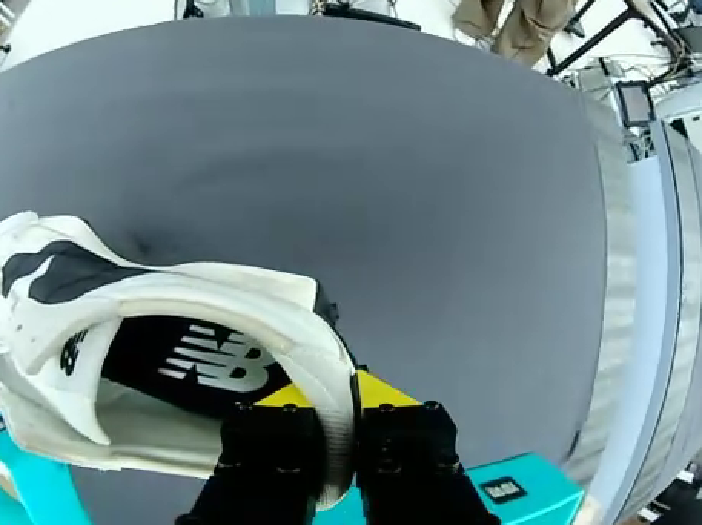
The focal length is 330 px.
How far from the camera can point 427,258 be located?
389 millimetres

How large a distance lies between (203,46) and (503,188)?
47.3 centimetres

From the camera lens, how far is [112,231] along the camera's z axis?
0.331 metres

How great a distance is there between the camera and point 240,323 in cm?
9.5

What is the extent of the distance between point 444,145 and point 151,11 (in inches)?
65.31

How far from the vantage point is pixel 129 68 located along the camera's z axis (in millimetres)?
334

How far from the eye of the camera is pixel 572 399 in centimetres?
42.4

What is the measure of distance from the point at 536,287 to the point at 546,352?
103 millimetres

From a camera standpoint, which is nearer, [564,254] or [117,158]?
[117,158]

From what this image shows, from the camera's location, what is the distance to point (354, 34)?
0.385 m

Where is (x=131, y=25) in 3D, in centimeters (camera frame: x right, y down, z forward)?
(-107.3, -115.7, 98.8)

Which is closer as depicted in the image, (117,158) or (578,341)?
(117,158)

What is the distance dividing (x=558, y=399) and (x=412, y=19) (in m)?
1.594

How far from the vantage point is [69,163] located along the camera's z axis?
319 mm

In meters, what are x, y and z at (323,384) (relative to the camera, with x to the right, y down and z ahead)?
(-0.008, 0.038, 0.095)

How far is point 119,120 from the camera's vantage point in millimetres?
332

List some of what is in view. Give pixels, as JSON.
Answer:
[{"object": "dark insole", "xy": [197, 364]}]

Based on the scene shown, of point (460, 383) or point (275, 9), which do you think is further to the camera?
point (275, 9)
